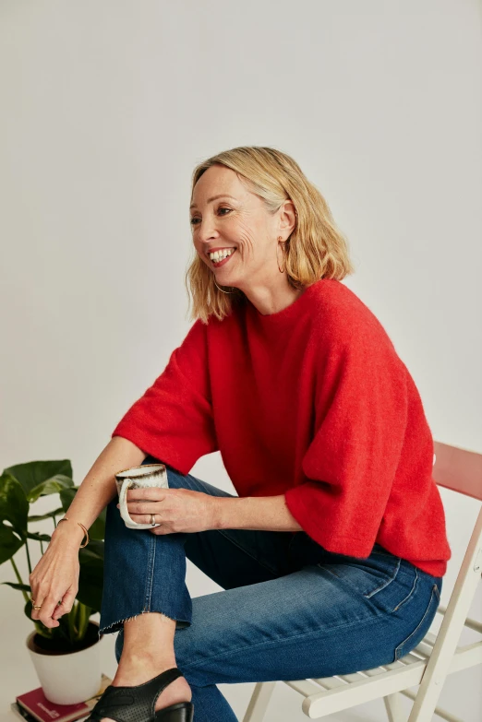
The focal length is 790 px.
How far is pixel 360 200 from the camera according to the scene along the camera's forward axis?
3.18 metres

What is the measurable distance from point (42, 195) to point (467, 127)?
1.71m

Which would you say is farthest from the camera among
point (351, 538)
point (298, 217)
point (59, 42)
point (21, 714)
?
point (59, 42)

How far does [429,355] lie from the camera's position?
10.3 feet

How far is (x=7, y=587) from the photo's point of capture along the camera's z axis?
108 inches

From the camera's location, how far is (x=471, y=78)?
318 cm

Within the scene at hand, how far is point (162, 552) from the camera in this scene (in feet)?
4.58

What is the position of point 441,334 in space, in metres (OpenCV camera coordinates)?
(0.81, -0.11, 3.17)

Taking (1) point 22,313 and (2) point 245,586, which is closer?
(2) point 245,586

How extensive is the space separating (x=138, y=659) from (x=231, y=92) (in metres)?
2.40

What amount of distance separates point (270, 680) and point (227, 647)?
0.41 ft

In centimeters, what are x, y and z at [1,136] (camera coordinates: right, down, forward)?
(-89, -83, 293)

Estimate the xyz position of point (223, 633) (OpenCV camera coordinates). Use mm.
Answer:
(-28, 454, 1312)

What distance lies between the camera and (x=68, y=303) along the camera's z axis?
299 centimetres

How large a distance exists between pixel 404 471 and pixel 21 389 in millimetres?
1919

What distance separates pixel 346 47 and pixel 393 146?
0.43 metres

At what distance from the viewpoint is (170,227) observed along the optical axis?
3062 mm

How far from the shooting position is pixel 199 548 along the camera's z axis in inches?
66.9

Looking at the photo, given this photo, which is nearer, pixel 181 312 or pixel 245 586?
pixel 245 586

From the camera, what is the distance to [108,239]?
118 inches

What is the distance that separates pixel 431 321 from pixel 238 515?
2.01 meters

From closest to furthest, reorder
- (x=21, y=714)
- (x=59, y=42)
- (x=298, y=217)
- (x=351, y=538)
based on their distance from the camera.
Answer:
(x=351, y=538)
(x=298, y=217)
(x=21, y=714)
(x=59, y=42)

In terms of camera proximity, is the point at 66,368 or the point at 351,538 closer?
the point at 351,538
